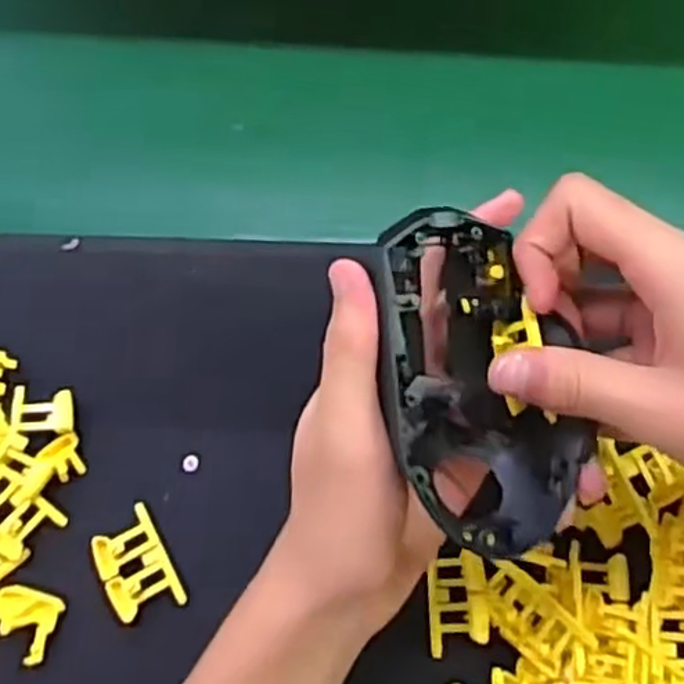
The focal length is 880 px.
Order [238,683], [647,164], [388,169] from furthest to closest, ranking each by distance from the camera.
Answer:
[388,169]
[647,164]
[238,683]

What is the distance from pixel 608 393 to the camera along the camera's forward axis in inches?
11.32

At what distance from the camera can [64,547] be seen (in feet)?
1.339

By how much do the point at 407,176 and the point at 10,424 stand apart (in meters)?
0.500

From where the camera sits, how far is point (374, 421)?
301 millimetres

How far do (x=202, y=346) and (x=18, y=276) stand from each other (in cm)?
9.6

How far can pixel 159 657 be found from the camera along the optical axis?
392 millimetres

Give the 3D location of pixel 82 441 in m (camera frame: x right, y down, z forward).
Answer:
(-0.114, 0.041, 0.419)

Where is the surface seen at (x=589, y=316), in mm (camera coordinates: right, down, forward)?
(96, -10, 334)

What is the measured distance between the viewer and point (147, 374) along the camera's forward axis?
1.394ft

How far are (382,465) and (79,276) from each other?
206mm

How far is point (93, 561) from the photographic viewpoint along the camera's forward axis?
39.7cm

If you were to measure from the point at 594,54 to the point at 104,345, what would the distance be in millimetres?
486

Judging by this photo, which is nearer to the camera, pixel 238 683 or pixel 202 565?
pixel 238 683

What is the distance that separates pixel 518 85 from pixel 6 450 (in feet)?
1.715

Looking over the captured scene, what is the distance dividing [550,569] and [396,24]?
0.532 metres

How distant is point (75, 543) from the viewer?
0.408 meters

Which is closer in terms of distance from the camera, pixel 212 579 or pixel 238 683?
pixel 238 683

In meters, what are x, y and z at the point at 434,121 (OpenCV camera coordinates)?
(0.086, -0.206, 0.792)

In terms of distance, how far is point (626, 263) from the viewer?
0.287 metres

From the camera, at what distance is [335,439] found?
0.989 ft

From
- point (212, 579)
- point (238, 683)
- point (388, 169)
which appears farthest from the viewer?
point (388, 169)
